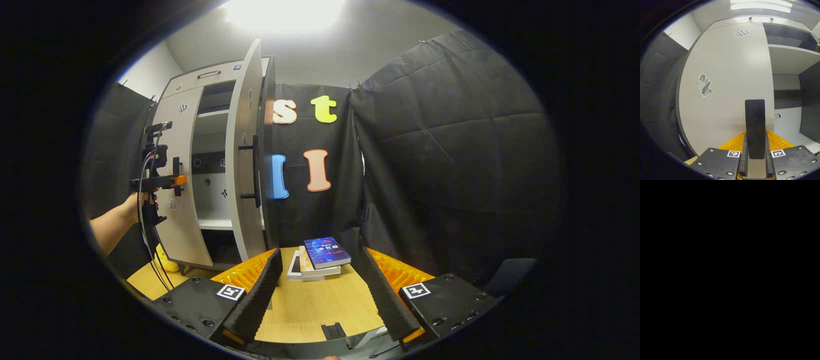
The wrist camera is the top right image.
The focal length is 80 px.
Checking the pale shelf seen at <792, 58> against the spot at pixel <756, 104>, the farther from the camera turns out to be the pale shelf seen at <792, 58>.
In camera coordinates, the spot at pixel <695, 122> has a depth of 17.4cm.
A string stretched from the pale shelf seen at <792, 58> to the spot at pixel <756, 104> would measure 28.6cm.
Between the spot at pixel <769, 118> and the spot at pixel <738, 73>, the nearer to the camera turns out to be the spot at pixel <769, 118>.
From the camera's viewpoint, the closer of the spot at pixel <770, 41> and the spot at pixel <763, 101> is the spot at pixel <763, 101>.
